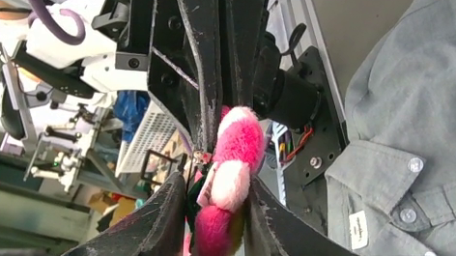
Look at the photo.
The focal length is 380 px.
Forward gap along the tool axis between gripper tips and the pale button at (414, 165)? approx. 9 centimeters
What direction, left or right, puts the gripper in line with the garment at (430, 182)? right
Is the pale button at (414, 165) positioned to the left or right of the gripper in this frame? right
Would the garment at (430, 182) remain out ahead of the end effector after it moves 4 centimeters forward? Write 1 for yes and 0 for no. 1
